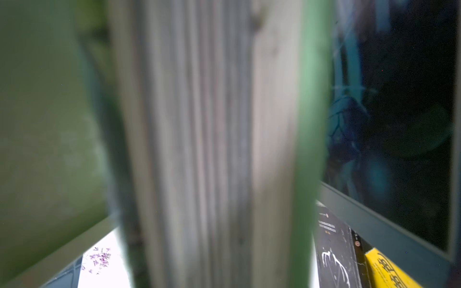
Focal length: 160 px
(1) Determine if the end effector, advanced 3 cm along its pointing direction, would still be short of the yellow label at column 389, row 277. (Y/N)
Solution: Y
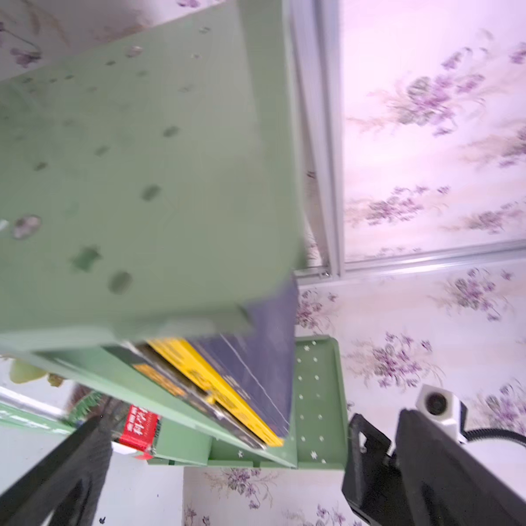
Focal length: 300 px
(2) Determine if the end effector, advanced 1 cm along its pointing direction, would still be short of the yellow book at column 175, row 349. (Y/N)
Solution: Y
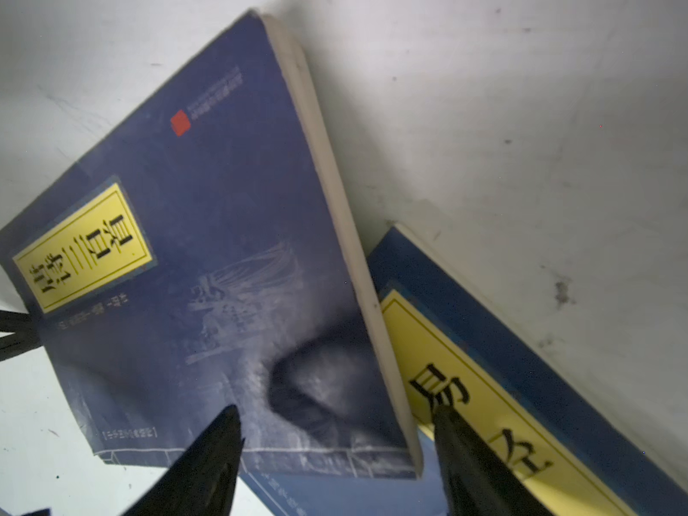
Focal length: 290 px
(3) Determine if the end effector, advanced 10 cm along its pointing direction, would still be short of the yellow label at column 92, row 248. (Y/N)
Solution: N
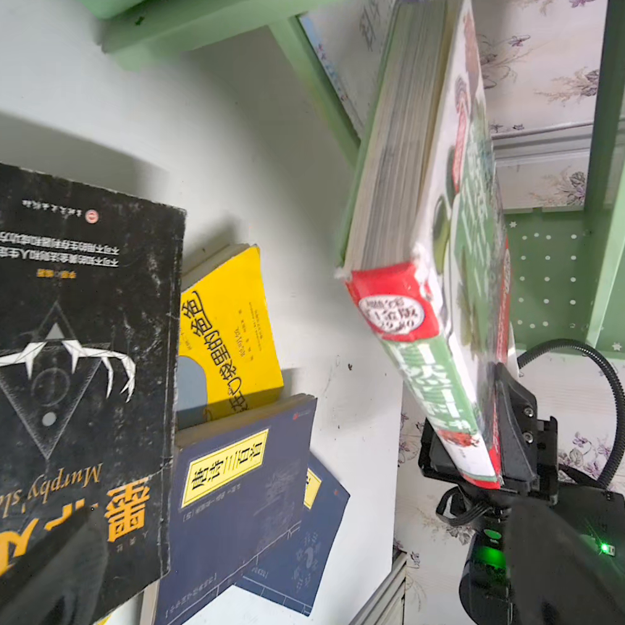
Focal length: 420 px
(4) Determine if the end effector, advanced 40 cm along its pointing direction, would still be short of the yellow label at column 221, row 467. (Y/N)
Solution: N
